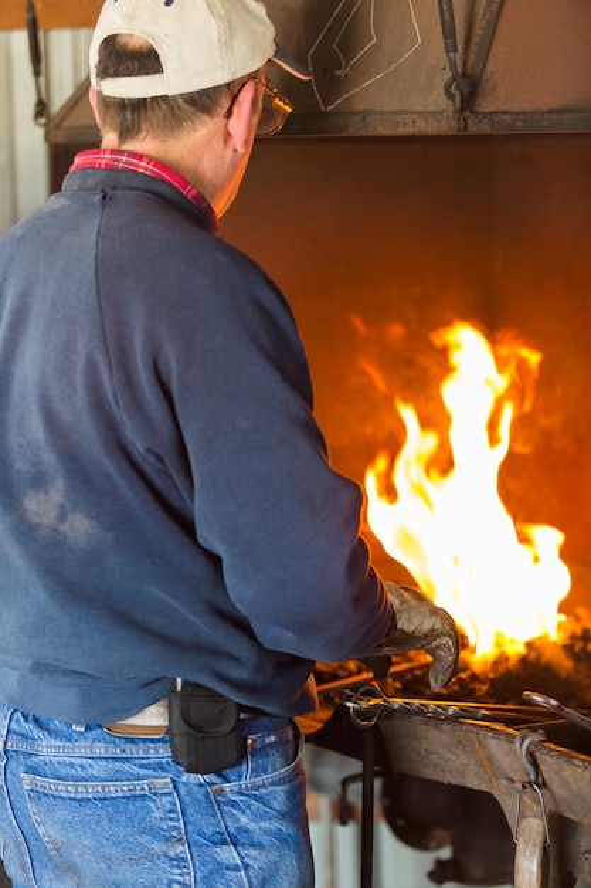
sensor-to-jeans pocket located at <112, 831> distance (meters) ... 2.07
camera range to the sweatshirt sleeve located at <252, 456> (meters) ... 1.90
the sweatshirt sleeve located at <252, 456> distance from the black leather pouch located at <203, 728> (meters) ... 0.31
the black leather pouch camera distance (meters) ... 2.02
